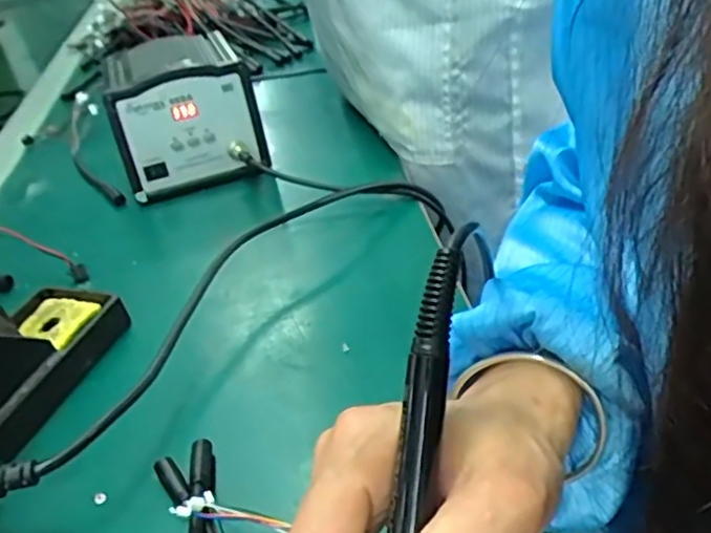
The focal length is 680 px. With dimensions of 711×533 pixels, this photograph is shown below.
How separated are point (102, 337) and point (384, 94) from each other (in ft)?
1.026

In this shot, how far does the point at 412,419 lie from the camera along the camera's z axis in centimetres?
20.2

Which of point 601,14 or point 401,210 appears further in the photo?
point 401,210

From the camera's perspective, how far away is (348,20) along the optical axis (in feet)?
1.965

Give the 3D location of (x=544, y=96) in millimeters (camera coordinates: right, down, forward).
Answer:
(161, -145, 579)

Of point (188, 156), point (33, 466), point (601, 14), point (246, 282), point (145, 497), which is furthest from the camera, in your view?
point (188, 156)

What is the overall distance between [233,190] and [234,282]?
0.648ft

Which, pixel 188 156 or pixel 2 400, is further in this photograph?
pixel 188 156

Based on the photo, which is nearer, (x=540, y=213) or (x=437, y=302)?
(x=437, y=302)

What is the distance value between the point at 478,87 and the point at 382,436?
1.369 ft

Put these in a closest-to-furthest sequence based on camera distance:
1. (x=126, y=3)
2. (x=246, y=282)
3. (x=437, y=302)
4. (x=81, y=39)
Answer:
(x=437, y=302) < (x=246, y=282) < (x=126, y=3) < (x=81, y=39)

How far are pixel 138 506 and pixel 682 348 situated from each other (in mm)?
284

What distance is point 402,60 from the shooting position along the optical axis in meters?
0.571

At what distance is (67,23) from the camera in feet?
6.548

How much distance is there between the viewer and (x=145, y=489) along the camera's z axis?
358mm

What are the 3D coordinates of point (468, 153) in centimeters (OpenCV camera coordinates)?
(9.9, -9.9, 59.7)

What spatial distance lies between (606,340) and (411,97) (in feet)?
1.224

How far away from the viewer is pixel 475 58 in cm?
55.0

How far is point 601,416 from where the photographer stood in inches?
10.49

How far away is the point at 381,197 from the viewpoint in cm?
56.8

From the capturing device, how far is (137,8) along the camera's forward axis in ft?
3.301

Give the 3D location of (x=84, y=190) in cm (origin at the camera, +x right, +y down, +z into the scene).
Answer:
(-27.8, -7.8, 69.6)

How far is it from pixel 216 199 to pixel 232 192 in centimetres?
1.7
